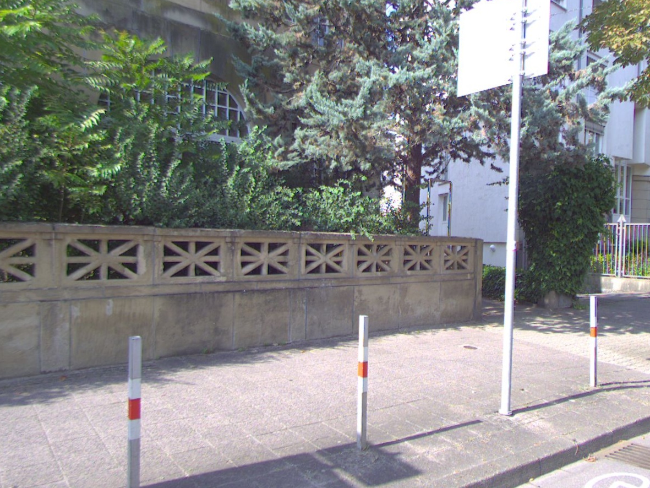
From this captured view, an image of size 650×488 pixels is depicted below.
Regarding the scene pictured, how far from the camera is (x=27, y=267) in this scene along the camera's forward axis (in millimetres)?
5619

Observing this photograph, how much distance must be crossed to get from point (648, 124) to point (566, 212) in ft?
68.4

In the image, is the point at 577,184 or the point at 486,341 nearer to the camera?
the point at 486,341

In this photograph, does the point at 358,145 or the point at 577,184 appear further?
the point at 577,184

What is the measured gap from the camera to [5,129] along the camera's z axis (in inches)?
228

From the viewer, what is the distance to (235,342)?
6501 mm

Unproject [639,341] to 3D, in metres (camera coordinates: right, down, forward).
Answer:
(4.75, 1.41, 7.87)

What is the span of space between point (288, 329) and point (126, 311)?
201 cm

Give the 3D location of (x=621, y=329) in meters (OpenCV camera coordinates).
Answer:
(4.93, 1.37, 8.71)

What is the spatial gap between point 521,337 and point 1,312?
6435mm

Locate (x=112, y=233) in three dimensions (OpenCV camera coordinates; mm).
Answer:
(-2123, -96, 5673)

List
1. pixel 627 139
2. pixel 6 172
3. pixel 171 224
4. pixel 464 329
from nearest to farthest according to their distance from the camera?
pixel 6 172 < pixel 171 224 < pixel 464 329 < pixel 627 139

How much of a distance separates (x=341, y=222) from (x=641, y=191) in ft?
85.9

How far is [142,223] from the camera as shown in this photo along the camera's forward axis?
5.89m

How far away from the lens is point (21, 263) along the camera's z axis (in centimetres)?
540

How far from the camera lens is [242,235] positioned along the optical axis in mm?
6579

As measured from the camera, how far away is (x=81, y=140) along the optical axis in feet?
19.5

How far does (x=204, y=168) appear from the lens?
760 cm

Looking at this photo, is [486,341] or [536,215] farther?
[536,215]

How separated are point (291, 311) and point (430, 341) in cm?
190

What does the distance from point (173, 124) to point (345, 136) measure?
7.46ft

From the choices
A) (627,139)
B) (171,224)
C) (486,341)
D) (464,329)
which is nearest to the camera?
(171,224)

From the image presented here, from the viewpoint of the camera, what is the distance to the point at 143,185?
607cm
